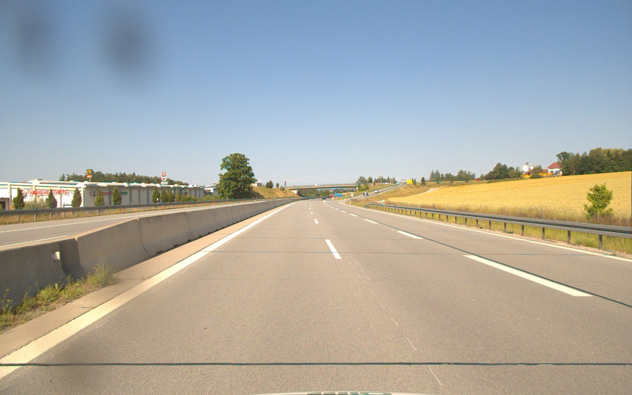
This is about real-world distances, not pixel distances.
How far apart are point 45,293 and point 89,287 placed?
106 centimetres

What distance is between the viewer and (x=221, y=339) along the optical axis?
5.71m

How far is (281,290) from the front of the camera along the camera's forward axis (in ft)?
28.4

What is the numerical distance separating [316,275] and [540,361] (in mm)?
5863

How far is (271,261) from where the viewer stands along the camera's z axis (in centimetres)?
1260

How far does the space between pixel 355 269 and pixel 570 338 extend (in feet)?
18.7

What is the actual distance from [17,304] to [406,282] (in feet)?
20.3

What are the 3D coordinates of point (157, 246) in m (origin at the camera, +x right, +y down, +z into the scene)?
(-4.52, 1.37, 14.71)

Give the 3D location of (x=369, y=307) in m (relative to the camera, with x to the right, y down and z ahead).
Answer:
(0.67, 1.52, 7.45)

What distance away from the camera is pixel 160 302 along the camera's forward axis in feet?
25.3

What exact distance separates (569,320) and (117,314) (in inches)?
230

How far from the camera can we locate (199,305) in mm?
7498

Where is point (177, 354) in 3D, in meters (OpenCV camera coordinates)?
(-1.43, 1.52, 5.29)

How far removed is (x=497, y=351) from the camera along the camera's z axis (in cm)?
553

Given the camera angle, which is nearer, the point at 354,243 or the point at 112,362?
the point at 112,362

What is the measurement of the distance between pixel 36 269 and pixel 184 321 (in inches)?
120

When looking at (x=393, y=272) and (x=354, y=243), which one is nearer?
(x=393, y=272)

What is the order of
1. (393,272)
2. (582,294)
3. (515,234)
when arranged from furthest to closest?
(515,234) → (393,272) → (582,294)

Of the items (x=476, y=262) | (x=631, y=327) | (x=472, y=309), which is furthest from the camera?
(x=476, y=262)

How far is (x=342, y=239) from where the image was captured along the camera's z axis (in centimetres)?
1913

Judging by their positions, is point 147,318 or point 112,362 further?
point 147,318

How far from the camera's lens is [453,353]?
531cm

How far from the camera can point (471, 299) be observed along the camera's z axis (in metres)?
8.14
